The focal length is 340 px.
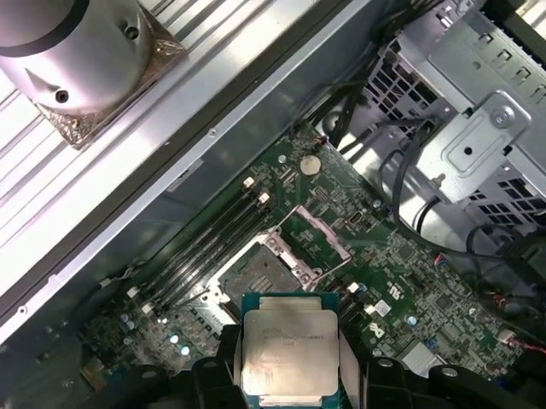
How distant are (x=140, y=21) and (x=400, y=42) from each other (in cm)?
25.1

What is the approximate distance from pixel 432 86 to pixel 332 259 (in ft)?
0.555

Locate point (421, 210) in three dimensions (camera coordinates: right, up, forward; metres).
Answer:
(0.151, -0.002, 0.337)

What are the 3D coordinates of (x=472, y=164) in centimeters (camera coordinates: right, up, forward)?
(14.7, 3.2, 24.5)

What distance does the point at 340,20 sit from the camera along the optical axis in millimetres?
184

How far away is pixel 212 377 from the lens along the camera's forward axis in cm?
10.2

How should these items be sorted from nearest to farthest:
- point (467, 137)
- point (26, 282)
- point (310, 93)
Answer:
point (26, 282) → point (467, 137) → point (310, 93)

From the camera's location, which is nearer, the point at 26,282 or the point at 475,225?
the point at 26,282

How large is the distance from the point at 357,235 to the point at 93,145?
0.949 feet

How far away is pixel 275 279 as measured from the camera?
0.319 meters

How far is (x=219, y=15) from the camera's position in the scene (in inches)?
14.44

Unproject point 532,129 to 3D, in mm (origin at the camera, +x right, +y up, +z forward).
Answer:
(192, 58, 246)

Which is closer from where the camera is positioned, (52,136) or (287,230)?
(287,230)

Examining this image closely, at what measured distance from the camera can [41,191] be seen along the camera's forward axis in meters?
0.354

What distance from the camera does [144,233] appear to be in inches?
10.38

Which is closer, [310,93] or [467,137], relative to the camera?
[467,137]

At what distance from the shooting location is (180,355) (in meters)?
0.317

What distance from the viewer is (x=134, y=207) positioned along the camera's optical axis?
0.179 metres

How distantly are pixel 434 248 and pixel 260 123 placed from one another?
0.201 metres

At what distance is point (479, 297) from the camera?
30.8 cm

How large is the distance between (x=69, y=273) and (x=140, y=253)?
0.131m

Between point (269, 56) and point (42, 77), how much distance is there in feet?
0.770

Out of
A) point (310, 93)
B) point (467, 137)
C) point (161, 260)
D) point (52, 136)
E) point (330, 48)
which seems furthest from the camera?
point (52, 136)
